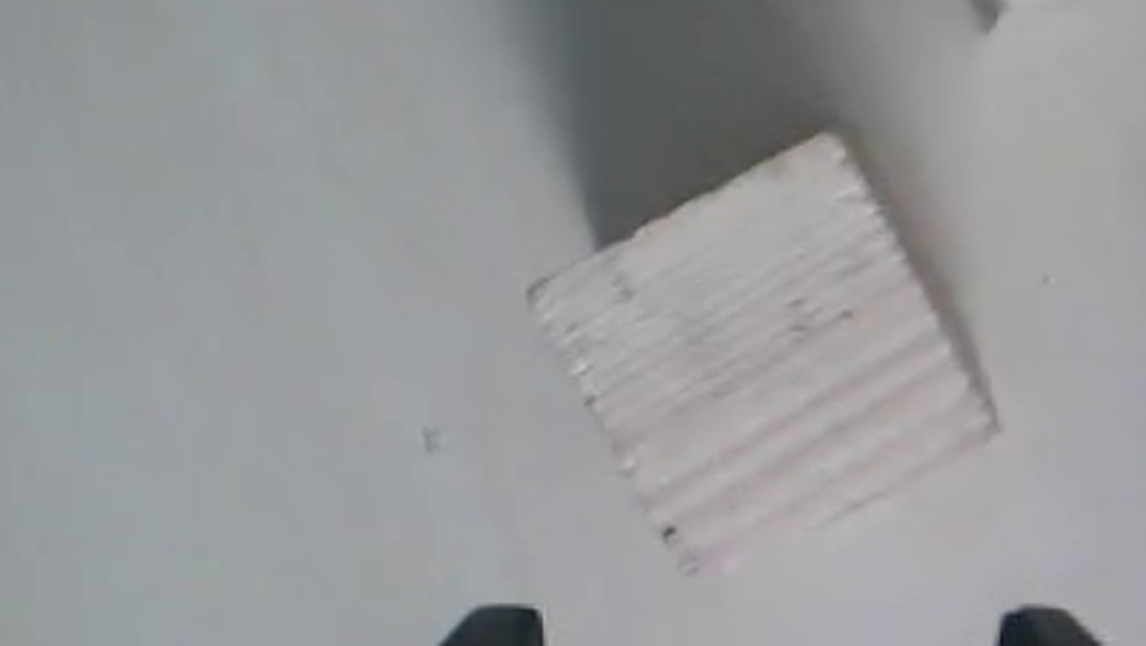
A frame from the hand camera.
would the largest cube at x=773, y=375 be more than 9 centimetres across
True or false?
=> False.
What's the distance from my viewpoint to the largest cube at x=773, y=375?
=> 191 millimetres.
